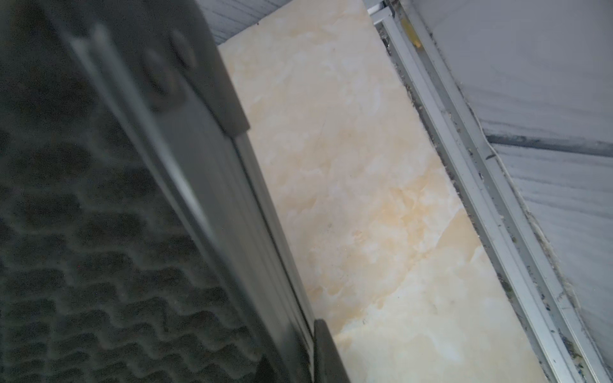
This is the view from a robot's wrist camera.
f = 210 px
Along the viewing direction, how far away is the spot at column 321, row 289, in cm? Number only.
17.8

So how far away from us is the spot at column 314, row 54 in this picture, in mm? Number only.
203

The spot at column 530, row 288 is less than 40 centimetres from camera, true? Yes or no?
yes

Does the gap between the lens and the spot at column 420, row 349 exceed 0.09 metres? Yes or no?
yes

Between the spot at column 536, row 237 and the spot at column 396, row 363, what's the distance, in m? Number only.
0.153

